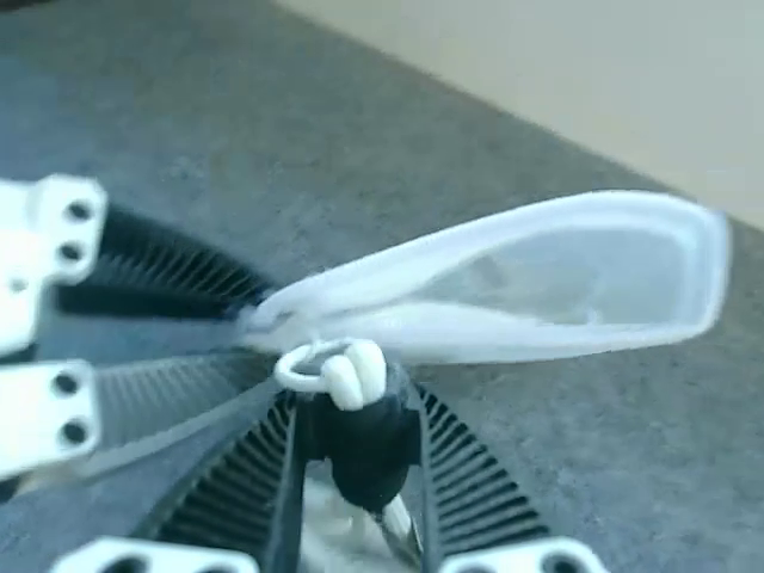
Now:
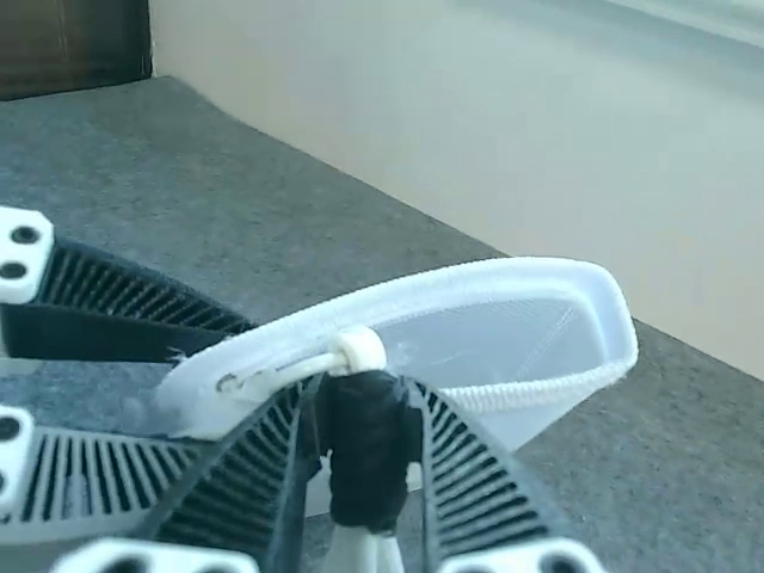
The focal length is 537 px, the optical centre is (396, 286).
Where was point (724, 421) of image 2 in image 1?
out of view
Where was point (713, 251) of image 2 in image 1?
out of view
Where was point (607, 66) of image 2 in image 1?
out of view
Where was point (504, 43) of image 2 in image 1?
out of view
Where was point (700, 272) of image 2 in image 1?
out of view
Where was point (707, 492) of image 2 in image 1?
out of view
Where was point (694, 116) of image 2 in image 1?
out of view
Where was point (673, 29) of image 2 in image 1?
out of view
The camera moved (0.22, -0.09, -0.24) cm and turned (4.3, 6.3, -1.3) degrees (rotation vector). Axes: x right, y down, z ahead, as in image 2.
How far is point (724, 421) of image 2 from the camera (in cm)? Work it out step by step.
Match in image 1: out of view, so can't triangulate
Depth ≈ 39.1 cm
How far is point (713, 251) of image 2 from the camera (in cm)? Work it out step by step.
Match in image 1: out of view, so can't triangulate
Depth ≈ 46.4 cm
